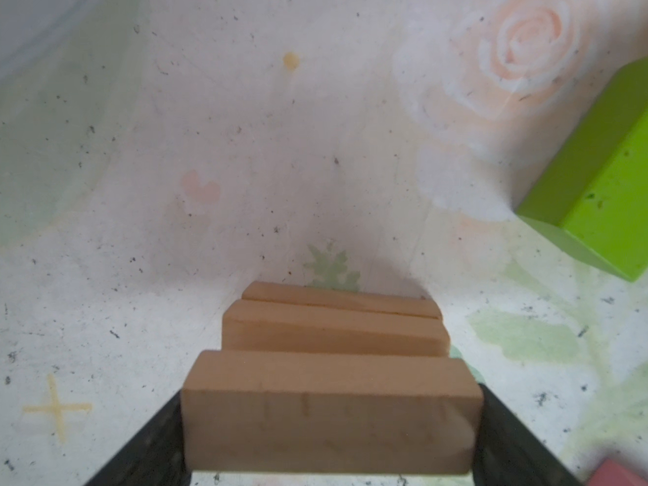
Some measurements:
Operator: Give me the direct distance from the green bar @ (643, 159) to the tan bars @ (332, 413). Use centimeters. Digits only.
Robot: 10.8
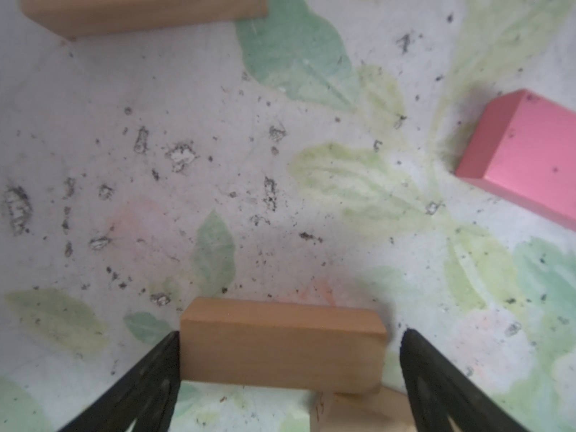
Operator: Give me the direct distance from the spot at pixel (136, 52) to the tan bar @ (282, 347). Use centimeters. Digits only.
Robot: 11.5
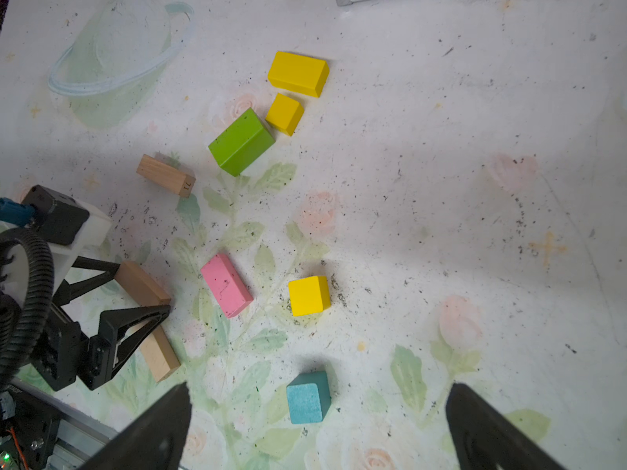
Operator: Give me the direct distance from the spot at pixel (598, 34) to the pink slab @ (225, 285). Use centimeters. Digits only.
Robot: 39.1
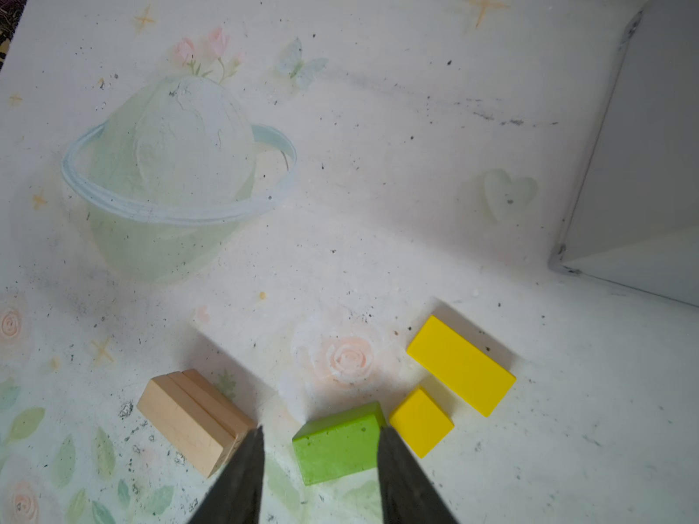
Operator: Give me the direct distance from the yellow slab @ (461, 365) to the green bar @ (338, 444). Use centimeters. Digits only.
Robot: 9.3
